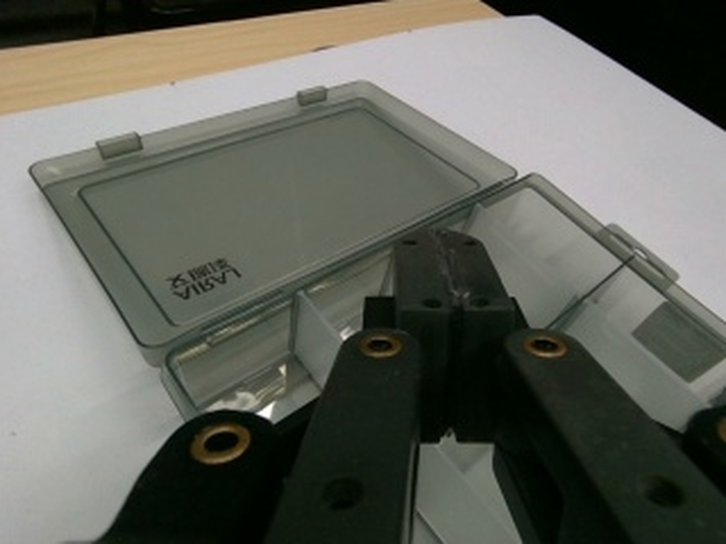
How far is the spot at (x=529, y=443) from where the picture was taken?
About 6.9 cm
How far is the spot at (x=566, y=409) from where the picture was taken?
About 6.0 cm
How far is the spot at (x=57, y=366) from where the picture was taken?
About 19.0 cm
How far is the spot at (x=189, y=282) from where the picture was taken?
About 20.6 cm
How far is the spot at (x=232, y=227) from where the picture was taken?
About 23.5 cm
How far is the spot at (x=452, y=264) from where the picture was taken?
About 9.8 cm
